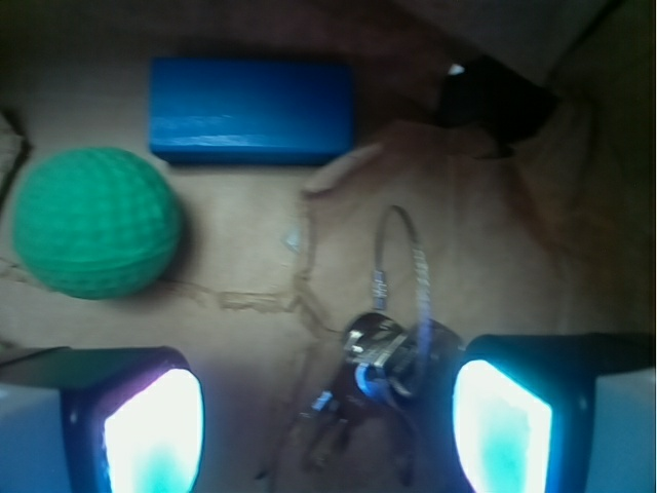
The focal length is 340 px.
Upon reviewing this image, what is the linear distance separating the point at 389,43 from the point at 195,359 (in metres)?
0.121

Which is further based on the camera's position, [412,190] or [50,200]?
[412,190]

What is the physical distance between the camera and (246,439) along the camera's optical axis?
0.105 metres

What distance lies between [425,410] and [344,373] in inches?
1.09

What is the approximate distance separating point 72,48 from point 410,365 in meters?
0.150

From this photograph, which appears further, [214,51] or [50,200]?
[214,51]

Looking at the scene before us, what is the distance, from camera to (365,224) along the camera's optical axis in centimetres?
11.3

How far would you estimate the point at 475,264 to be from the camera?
111 millimetres

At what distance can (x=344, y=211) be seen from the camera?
0.366ft

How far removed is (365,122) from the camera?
0.379 feet

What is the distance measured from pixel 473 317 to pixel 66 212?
0.118m

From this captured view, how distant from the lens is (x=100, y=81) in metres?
0.107

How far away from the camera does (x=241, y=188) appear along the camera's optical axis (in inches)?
4.45

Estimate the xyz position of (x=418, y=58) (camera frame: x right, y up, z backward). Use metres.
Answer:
(0.036, 0.065, -0.111)

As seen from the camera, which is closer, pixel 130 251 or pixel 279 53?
pixel 130 251

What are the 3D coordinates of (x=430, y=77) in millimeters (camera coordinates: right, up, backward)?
(41, 60, -113)

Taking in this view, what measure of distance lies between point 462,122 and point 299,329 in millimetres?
87

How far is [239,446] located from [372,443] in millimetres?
43

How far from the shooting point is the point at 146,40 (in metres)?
0.105

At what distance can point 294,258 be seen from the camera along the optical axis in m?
0.113

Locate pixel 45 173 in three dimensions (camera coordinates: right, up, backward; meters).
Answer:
(-0.062, 0.018, -0.074)
